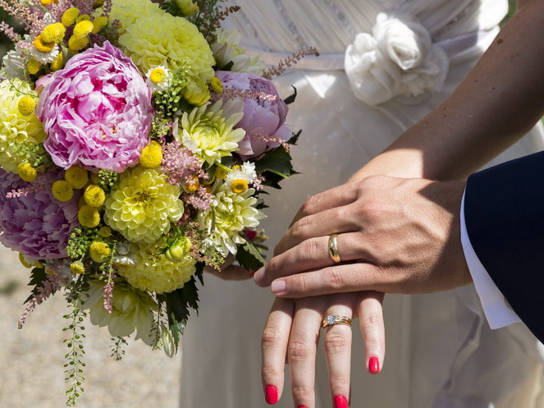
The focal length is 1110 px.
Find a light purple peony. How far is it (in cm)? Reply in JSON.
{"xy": [97, 112], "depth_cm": 81.8}
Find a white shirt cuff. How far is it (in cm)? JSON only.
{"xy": [485, 283], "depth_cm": 84.1}
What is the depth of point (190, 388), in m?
1.217
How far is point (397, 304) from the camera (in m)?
1.161
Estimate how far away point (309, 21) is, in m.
1.070
